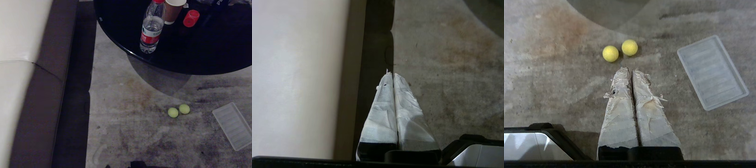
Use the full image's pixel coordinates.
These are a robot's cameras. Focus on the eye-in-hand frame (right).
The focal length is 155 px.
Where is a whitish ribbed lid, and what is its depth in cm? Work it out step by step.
Location: (712, 72)
Edge pixels: (697, 41), (727, 103)
Span in the image = sqrt((727 - 697)^2 + (103 - 41)^2) = 69 px
Actual span: about 27.6 cm
Distance from the camera = focal length * actual span / span in the image = 155 * 27.6 / 69 = 62.0 cm
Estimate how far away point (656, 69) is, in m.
0.65
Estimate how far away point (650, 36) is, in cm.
67.6
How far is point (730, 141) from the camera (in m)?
0.58
